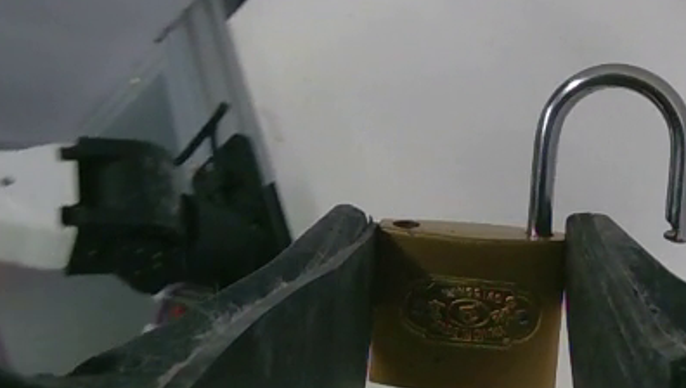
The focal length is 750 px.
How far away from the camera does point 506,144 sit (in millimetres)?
464

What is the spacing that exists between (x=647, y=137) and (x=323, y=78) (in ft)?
0.94

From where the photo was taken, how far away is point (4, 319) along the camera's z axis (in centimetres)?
86.8

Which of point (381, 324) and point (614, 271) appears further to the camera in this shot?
point (381, 324)

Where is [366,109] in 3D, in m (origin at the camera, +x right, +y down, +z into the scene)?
(0.019, -0.063, 0.564)

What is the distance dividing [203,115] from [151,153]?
17.4cm

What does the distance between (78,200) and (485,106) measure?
0.26m

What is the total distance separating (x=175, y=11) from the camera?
76.5cm

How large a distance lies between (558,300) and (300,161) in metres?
0.47

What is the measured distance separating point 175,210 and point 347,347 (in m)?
0.43

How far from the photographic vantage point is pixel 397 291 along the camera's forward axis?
13.9 centimetres

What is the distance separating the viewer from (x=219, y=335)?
0.08m

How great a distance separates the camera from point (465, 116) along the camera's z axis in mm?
494

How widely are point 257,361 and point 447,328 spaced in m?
0.07

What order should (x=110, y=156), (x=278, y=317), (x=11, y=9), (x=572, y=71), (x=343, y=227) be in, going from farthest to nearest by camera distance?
(x=11, y=9) → (x=110, y=156) → (x=572, y=71) → (x=343, y=227) → (x=278, y=317)

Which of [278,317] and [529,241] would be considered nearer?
[278,317]

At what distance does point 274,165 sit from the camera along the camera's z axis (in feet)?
2.05

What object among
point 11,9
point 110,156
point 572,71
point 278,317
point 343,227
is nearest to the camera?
point 278,317

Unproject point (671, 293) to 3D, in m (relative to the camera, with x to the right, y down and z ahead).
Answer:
(0.041, 0.013, 0.090)

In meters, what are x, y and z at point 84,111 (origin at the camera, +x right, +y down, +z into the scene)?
(-0.267, -0.089, 0.844)

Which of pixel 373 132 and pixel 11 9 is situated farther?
pixel 11 9

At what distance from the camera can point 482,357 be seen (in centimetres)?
13.9

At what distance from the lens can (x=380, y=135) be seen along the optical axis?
0.55 metres
